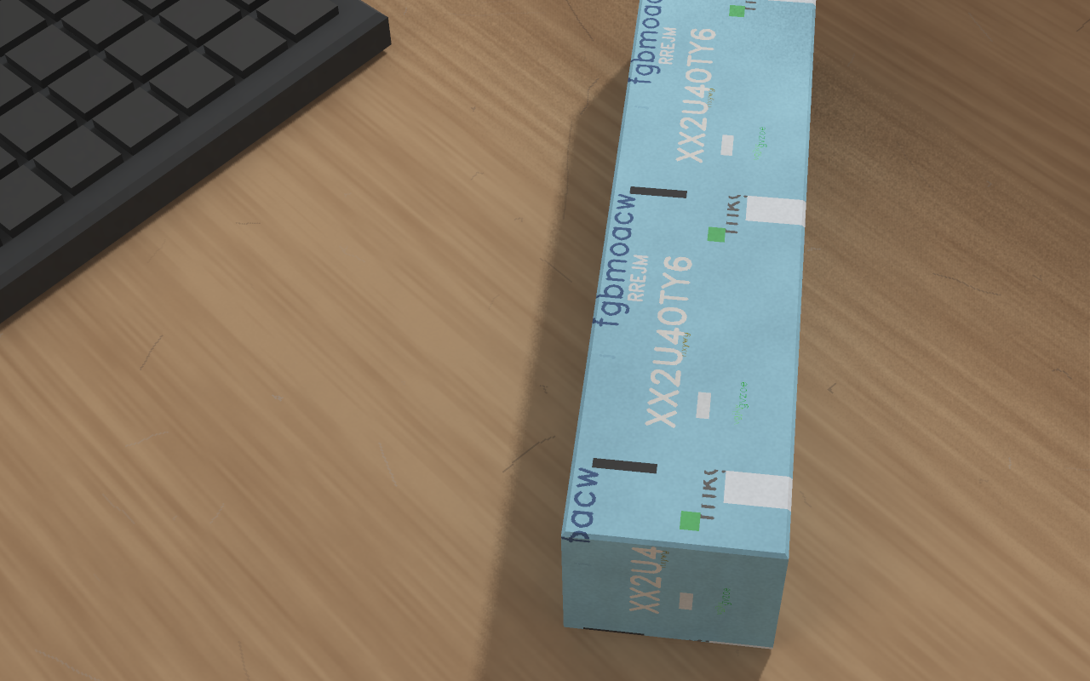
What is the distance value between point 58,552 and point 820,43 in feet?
0.82

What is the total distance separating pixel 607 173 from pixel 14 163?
0.503ft

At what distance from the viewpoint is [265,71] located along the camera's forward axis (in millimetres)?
452

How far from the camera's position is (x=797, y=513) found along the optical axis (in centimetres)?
37.8

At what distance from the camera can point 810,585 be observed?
1.203 feet

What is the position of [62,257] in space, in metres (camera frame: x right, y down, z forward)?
(-0.121, -0.021, 0.419)

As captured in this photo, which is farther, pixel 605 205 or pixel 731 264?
pixel 605 205

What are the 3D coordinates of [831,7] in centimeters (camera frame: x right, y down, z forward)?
(8.3, -9.6, 48.4)

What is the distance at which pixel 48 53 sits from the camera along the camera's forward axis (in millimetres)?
454

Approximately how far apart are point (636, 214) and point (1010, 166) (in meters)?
0.12

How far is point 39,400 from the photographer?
0.40 meters

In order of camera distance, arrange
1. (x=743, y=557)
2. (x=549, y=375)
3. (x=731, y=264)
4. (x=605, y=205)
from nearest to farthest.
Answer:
1. (x=743, y=557)
2. (x=731, y=264)
3. (x=549, y=375)
4. (x=605, y=205)

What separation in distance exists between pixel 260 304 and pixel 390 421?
1.99 inches

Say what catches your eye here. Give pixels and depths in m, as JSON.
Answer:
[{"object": "box", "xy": [696, 332], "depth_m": 0.362}]

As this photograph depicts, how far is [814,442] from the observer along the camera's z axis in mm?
390

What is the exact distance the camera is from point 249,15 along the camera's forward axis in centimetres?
46.6

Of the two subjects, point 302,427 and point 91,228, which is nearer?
point 302,427

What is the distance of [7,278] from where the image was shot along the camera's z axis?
1.344ft
